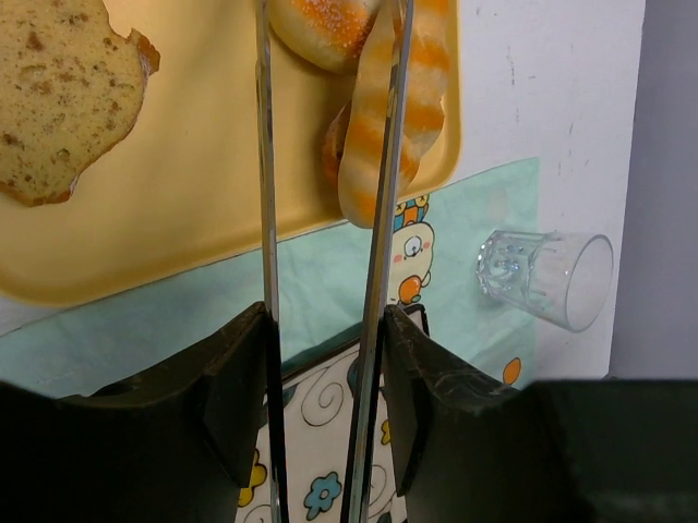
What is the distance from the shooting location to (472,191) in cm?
37.0

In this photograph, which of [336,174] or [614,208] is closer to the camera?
[336,174]

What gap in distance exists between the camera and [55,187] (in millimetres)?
163

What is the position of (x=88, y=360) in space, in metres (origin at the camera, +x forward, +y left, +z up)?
(0.211, 0.125, -0.047)

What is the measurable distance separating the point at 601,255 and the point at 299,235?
258 millimetres

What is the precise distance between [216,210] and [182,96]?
59 mm

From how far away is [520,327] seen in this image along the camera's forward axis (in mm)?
474

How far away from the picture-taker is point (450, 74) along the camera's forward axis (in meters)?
0.31

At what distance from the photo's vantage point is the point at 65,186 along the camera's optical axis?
0.543 feet

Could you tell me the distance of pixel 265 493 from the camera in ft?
0.95

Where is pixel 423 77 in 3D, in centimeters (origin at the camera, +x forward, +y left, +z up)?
(21.4, -4.2, 9.4)

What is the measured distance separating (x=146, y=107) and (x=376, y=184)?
11.9 cm

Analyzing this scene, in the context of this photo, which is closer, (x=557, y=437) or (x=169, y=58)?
(x=557, y=437)

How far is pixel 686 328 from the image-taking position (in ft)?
2.07

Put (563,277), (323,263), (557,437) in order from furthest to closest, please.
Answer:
(563,277), (323,263), (557,437)

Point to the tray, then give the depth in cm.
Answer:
(196,218), 22.8 cm

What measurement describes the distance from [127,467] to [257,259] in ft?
0.67

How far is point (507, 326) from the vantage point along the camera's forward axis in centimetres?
45.4
